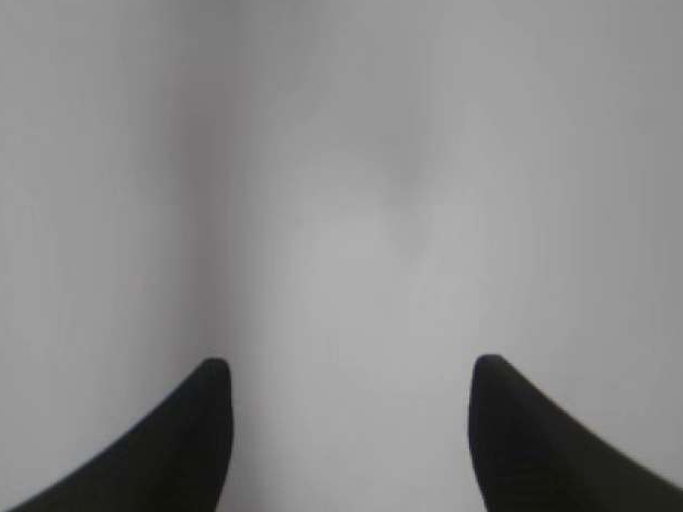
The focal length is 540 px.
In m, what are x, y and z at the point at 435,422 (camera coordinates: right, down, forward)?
(0.057, 0.101, 0.332)

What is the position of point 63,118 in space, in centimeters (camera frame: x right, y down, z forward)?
(-15.4, -7.6, 29.9)

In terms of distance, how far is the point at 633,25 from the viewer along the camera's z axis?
27.4 cm

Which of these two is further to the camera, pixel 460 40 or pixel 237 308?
pixel 237 308

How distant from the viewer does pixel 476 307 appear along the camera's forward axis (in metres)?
0.314

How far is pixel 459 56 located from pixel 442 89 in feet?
0.061

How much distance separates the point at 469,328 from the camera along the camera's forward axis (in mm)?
317

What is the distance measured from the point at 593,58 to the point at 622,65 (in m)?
0.015

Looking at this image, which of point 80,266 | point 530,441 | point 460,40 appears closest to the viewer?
point 530,441

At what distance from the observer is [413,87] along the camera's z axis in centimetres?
28.6

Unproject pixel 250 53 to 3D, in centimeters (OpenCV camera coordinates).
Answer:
(-4.9, -10.8, 28.6)

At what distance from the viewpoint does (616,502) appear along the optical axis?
7.0 cm

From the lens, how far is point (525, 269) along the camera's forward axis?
0.307 m

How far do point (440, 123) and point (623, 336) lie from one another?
161 mm

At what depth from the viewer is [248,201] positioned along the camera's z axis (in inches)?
12.01

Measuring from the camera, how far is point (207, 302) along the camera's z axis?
0.320 metres

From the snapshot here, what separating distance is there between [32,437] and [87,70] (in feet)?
0.753

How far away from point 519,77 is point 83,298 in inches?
10.90

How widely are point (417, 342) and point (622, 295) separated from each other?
11.8 cm

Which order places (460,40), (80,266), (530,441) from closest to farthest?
(530,441), (460,40), (80,266)

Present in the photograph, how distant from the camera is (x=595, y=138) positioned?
289mm

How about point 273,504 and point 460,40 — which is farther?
point 273,504

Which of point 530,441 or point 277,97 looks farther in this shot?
point 277,97
